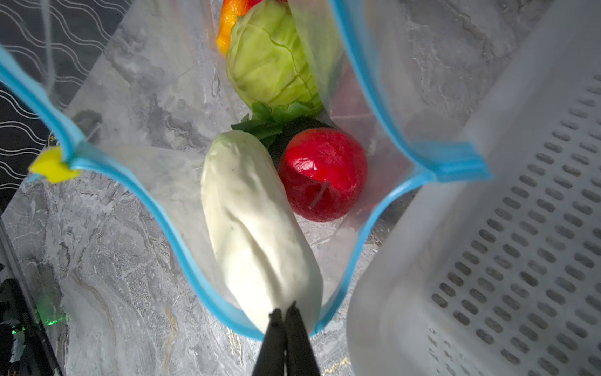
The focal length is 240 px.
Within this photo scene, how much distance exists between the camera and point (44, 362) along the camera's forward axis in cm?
29.1

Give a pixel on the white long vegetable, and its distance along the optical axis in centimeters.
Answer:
[252, 230], 10.6 centimeters

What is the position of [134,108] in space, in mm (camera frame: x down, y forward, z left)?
(-117, 350, 261)

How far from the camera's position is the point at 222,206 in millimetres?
115

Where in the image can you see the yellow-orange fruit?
(228, 22)

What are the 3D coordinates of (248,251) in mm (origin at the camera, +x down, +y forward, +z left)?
(26, 101, 23)

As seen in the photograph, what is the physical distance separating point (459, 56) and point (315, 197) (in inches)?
7.66

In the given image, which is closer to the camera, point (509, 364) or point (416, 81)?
point (509, 364)

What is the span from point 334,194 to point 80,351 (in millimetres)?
384

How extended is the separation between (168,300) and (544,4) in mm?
446

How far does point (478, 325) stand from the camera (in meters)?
0.17

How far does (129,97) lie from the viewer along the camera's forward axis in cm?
35.9

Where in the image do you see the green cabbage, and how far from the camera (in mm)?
(270, 62), 170 mm

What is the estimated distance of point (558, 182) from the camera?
0.18m

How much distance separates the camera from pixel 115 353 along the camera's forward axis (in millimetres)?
267

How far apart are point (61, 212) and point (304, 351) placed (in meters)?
0.48

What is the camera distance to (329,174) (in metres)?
0.14

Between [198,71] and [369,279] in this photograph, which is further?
[198,71]

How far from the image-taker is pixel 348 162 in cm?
14.5

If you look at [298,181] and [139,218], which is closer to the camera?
[298,181]
